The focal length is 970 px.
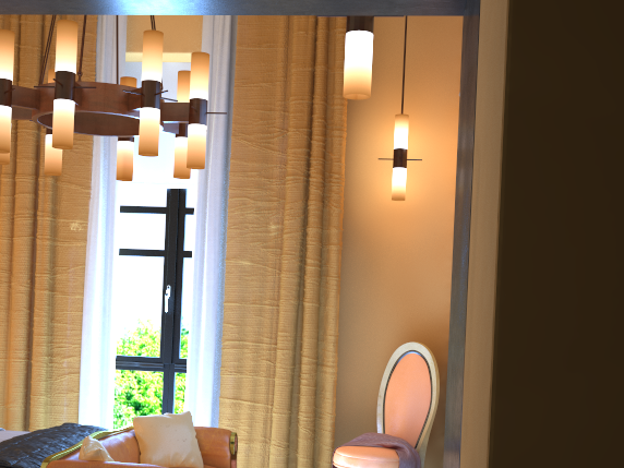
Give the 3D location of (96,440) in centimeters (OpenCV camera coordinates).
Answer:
(-99, 95, 435)

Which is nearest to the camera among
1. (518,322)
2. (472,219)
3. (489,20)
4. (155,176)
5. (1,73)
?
(518,322)

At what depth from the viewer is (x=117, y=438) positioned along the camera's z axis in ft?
16.3

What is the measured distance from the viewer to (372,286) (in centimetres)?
632

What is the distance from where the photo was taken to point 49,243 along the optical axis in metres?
6.32

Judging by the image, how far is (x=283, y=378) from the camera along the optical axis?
6.08 metres

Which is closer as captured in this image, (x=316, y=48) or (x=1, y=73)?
(x=1, y=73)

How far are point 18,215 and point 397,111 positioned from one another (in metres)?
2.58

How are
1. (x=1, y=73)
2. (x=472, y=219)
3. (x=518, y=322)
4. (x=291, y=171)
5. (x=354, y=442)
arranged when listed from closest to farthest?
(x=518, y=322) → (x=472, y=219) → (x=1, y=73) → (x=354, y=442) → (x=291, y=171)

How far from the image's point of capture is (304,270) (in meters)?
6.22

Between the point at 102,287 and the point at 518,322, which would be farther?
the point at 102,287

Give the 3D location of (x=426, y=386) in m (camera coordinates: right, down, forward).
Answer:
(0.70, 0.94, 5.95)

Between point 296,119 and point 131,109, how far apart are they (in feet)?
6.64

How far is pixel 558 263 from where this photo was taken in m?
1.50

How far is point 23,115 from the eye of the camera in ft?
15.2

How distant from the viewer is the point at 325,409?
6.09m

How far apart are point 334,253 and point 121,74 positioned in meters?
1.87

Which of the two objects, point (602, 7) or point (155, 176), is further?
point (155, 176)

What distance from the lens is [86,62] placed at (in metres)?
6.45

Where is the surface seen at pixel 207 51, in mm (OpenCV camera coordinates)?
(-685, -1186, 6434)

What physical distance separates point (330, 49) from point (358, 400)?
7.44ft

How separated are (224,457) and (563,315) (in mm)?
4205

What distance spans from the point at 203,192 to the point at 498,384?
5001 mm
